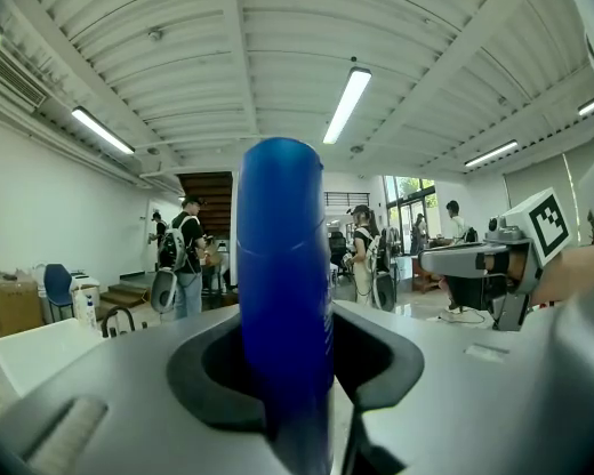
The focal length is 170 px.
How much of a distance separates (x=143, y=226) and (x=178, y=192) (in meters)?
1.340

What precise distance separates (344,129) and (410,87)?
1138 mm

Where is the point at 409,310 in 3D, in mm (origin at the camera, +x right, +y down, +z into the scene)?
(1835, 1242, 2493)

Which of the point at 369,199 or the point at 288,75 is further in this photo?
the point at 369,199

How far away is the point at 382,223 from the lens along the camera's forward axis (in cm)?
604.0

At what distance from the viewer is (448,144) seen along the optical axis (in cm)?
235.1

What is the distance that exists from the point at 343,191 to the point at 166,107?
5.746 meters

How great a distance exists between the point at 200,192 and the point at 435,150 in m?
5.327

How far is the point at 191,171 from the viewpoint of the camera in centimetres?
302.8

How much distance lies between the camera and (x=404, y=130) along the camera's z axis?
215.8 centimetres

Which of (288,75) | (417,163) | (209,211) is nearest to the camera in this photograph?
(288,75)

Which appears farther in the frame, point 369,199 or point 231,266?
point 369,199

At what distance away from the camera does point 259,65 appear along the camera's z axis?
1.176m

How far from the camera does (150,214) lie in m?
3.884

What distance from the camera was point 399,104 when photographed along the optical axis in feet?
5.285

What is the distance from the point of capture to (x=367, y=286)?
1894 mm

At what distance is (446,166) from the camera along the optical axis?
3.173 m

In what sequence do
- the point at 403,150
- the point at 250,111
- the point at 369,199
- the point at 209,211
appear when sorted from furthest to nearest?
the point at 369,199
the point at 209,211
the point at 403,150
the point at 250,111

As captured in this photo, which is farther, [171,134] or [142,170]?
[142,170]

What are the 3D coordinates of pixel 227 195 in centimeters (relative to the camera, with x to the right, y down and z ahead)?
(-170.6, -100.2, 398.4)

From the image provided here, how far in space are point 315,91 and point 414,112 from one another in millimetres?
1267

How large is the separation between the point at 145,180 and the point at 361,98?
14.956 ft

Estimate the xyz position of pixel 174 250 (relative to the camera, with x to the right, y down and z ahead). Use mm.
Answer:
(-1283, 166, 1603)
